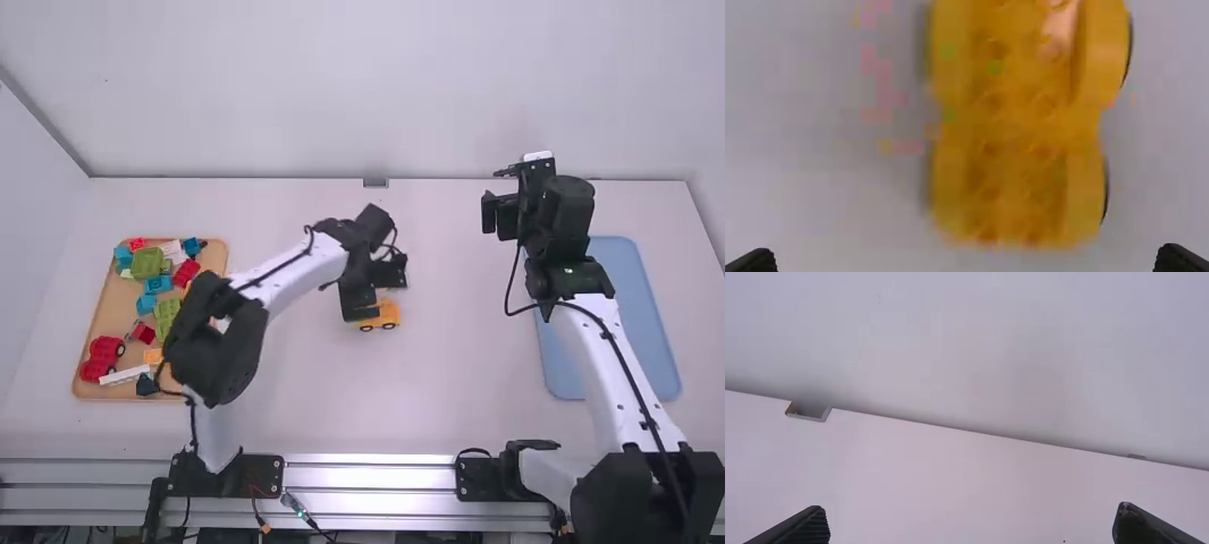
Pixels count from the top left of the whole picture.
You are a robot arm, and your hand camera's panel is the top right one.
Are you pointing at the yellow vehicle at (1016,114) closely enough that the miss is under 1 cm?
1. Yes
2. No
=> 2.
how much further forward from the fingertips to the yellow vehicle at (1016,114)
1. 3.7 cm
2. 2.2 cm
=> 1.
